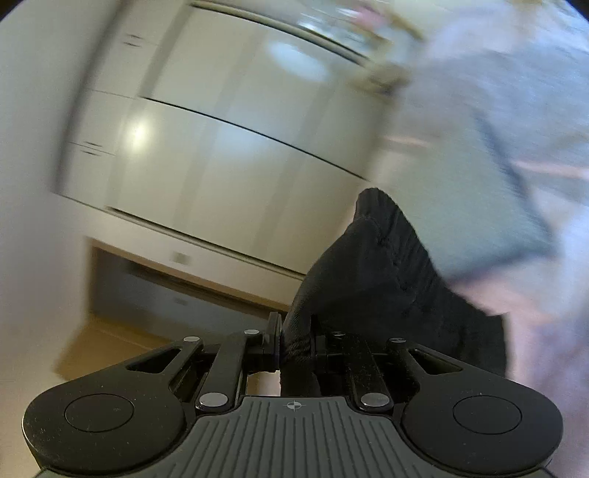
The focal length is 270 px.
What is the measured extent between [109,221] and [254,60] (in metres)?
1.614

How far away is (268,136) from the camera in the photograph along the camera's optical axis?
68.66 inches

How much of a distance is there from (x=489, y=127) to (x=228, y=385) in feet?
2.325

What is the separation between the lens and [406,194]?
57.1 centimetres

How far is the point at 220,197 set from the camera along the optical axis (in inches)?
72.68

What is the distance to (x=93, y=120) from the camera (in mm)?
1492

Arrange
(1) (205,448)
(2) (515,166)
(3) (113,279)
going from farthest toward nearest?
(3) (113,279) > (2) (515,166) > (1) (205,448)

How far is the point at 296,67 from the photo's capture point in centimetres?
158.6

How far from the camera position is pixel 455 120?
538 mm

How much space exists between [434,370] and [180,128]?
1.978 m

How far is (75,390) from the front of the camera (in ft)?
0.159

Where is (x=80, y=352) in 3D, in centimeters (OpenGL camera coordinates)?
(-184.7, -87.0, -176.0)

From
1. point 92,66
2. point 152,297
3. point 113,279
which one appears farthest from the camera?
point 152,297

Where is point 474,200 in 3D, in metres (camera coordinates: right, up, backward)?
(0.319, 0.093, -0.389)

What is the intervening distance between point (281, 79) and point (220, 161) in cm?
72.2

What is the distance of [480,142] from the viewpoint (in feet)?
1.396

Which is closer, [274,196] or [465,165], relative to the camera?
[465,165]

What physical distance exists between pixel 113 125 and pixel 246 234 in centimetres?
134.0

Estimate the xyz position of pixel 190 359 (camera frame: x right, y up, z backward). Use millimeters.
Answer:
(-32, -34, -79)

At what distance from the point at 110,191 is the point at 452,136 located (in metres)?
2.124

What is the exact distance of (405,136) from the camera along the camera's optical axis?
775 mm

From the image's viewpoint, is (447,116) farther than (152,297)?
No

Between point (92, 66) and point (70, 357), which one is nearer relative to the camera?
point (92, 66)
